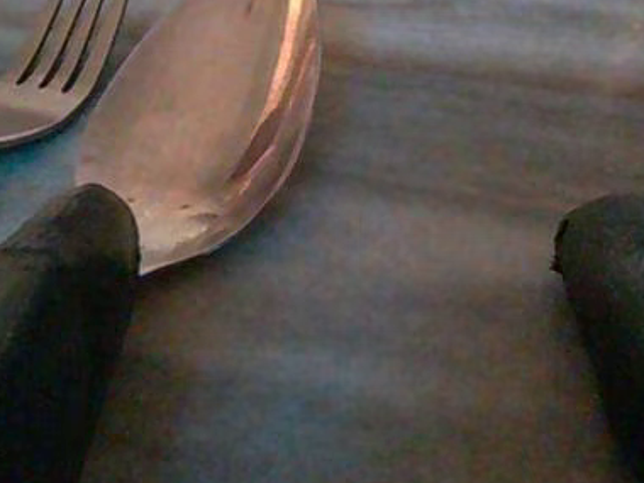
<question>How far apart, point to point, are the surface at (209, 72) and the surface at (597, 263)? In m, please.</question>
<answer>0.072</answer>
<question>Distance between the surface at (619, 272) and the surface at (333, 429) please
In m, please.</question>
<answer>0.040</answer>
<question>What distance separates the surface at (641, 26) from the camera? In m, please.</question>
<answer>0.149</answer>
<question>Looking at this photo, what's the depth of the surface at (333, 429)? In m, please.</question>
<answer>0.091</answer>
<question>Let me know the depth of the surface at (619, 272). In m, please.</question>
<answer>0.082</answer>
